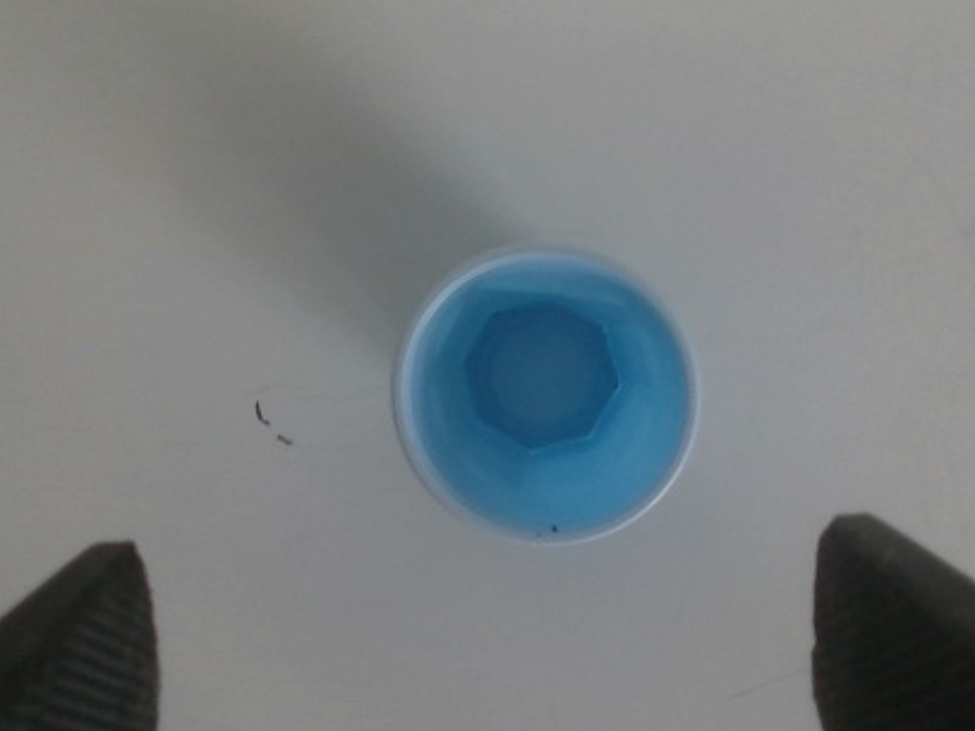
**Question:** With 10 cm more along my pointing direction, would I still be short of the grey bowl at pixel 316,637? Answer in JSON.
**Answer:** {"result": null}

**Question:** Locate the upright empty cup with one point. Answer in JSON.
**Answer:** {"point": [544, 396]}

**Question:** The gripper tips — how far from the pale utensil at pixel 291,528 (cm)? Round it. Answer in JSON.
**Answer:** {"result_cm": null}

